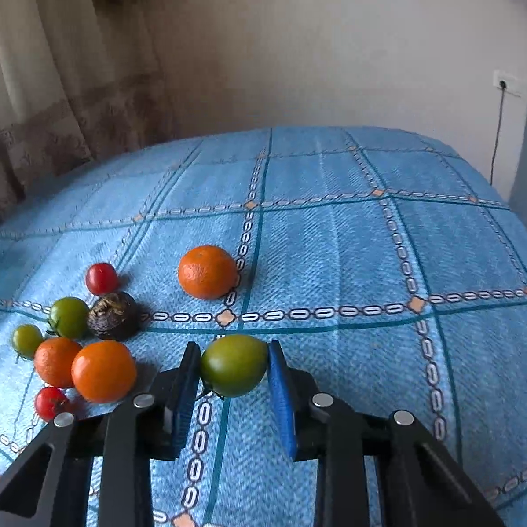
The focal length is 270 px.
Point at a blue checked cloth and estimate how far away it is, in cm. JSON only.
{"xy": [398, 282], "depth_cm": 16.3}
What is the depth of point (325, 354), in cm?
14.4
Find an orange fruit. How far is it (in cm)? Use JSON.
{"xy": [207, 272], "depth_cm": 17.3}
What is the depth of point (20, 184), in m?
0.429
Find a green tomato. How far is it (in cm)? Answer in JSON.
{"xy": [234, 364], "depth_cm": 10.9}
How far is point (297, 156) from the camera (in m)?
0.326
